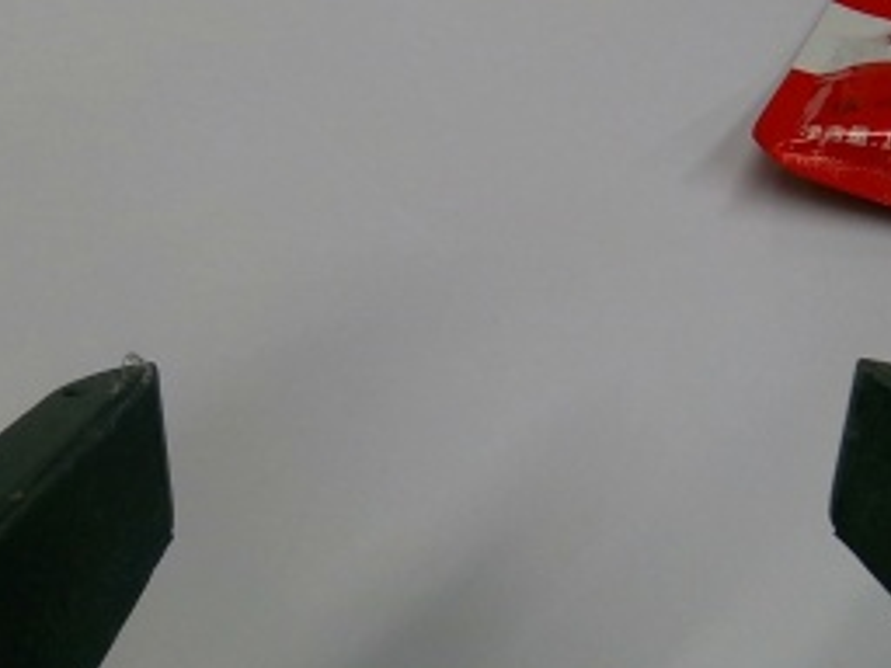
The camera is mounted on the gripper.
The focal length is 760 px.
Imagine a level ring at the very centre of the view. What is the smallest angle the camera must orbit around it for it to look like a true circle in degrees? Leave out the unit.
39
